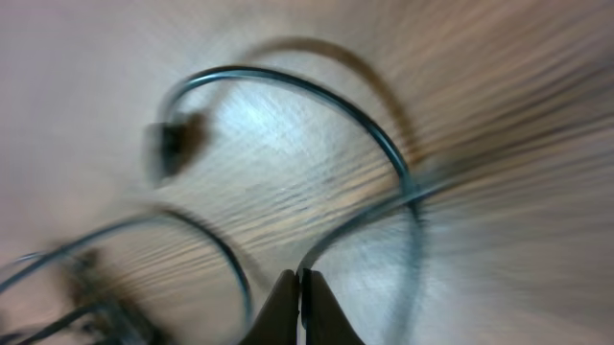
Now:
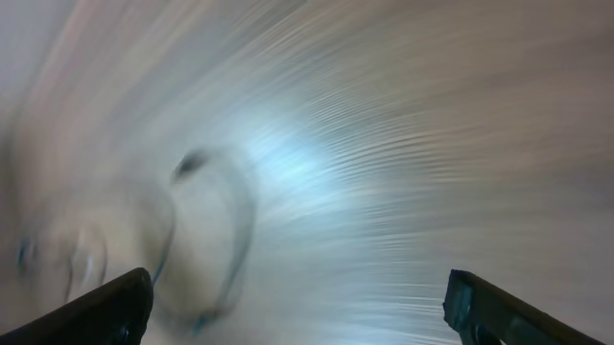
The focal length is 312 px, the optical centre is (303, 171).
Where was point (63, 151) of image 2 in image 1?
out of view
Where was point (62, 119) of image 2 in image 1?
out of view
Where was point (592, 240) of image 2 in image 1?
out of view
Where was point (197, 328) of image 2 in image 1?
out of view
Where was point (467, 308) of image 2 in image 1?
on the gripper
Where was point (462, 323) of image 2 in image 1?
on the gripper
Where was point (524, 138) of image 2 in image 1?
out of view
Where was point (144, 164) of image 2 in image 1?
[20, 183]
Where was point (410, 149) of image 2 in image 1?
out of view
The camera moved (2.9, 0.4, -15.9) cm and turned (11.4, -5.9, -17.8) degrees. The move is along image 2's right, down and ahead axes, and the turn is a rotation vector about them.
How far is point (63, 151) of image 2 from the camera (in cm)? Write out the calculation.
In image 1: out of view, so can't triangulate
Depth by eye: about 55.2 cm
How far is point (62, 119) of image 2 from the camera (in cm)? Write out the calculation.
In image 1: out of view, so can't triangulate
Depth by eye: about 53.9 cm
